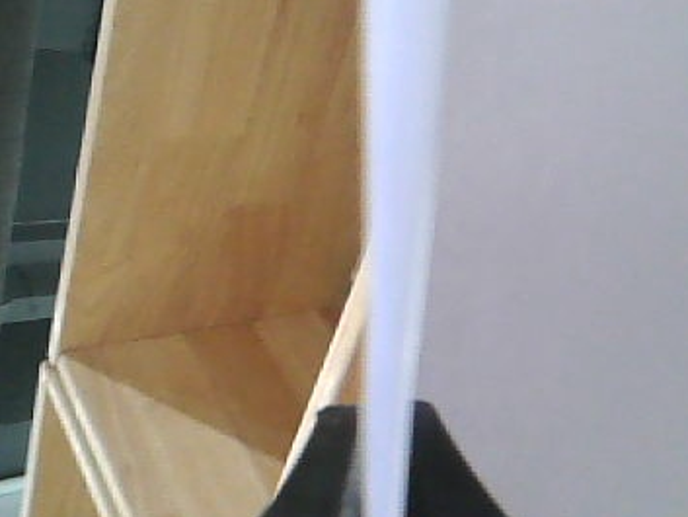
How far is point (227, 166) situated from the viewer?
639 millimetres

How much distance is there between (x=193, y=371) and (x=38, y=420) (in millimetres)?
119

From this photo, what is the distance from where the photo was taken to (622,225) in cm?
25.0

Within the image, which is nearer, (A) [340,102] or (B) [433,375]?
(B) [433,375]

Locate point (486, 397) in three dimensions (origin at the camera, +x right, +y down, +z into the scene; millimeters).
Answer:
(37, 36, 249)

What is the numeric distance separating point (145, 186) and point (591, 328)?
16.63 inches

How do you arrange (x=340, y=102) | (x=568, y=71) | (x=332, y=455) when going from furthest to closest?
(x=340, y=102) > (x=568, y=71) > (x=332, y=455)

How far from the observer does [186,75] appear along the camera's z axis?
57.6 cm

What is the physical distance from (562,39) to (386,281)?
75mm

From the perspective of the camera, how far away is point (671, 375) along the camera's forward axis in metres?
0.245

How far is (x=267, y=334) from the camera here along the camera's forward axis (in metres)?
0.744

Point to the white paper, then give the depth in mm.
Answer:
(685, 186), 240 mm

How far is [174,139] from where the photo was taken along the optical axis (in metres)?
0.607

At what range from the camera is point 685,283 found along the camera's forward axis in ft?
0.803

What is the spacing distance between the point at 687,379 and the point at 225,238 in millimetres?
474

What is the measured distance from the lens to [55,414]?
73.8cm

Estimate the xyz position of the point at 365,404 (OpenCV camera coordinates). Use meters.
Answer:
(0.003, 0.017, 0.113)

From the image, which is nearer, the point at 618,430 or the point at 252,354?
the point at 618,430
